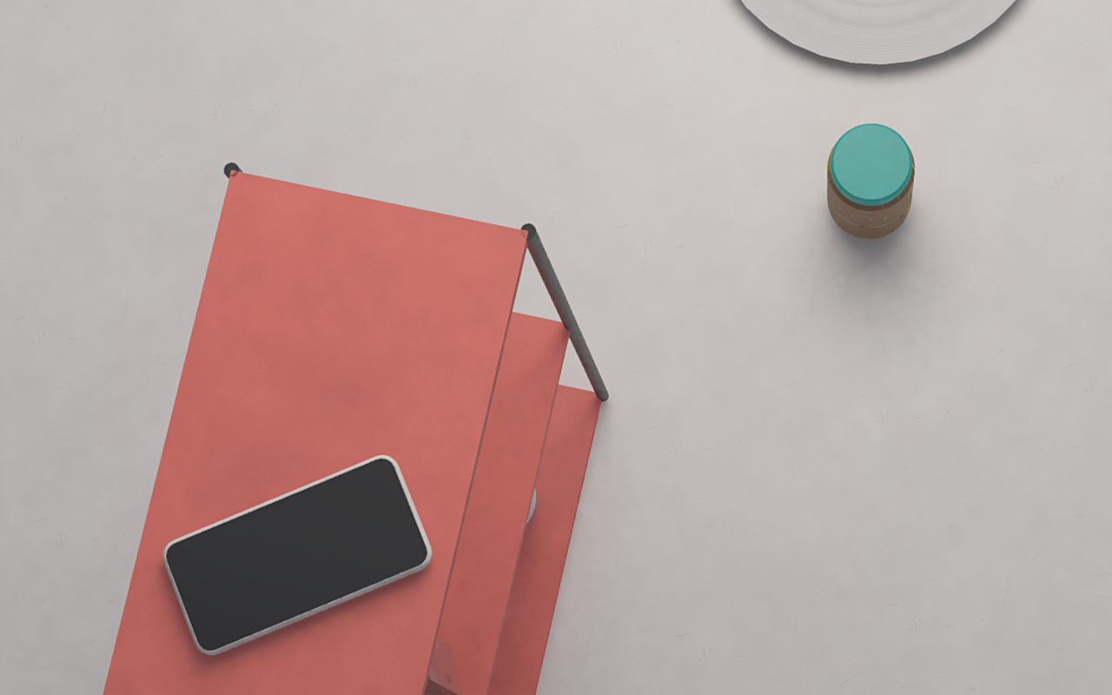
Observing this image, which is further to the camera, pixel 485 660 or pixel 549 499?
pixel 549 499

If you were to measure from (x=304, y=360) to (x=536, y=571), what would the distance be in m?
0.61

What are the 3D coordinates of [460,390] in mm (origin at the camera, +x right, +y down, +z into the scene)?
(-54, 24, 1819)

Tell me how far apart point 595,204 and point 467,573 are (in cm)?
44.8

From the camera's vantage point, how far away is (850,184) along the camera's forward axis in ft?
7.60

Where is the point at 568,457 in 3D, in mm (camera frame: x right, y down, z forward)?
(10, 83, 2418)

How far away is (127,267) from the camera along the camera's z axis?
2.48 meters

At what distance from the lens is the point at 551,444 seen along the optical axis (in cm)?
242.0

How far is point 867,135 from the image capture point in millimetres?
2322

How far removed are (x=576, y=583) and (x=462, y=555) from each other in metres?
0.32

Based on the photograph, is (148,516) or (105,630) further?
(105,630)

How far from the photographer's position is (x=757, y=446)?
241.9cm

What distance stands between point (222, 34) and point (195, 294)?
207 mm

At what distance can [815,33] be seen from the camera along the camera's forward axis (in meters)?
2.45

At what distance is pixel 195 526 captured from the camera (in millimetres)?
1818

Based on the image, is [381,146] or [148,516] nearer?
[148,516]

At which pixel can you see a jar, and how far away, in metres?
(870, 181), 2.316 metres

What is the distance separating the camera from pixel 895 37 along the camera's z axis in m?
2.45
